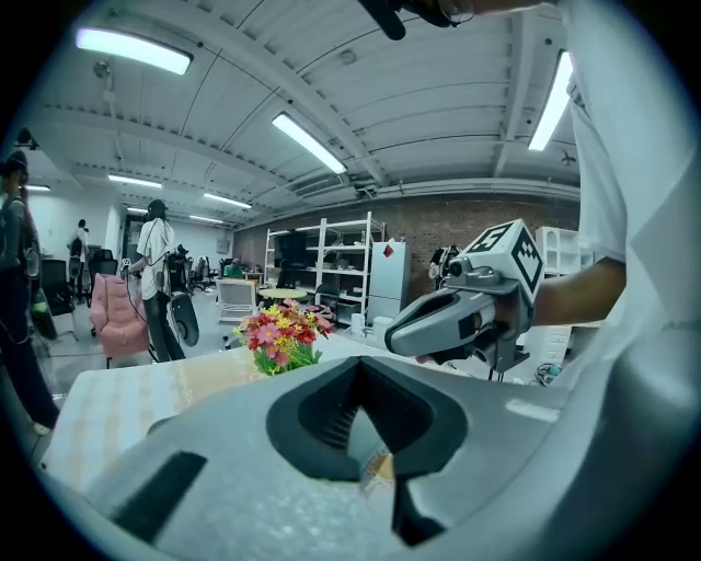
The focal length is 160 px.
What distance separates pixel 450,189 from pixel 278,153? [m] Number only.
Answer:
2.91
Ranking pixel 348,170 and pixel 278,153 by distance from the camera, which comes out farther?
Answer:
pixel 348,170
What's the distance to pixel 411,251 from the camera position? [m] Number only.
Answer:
2.81
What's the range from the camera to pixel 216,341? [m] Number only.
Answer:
1.78
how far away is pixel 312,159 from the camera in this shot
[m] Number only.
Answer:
2.50
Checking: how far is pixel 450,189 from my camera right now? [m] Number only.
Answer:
2.26
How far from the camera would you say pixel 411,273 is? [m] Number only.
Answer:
2.90
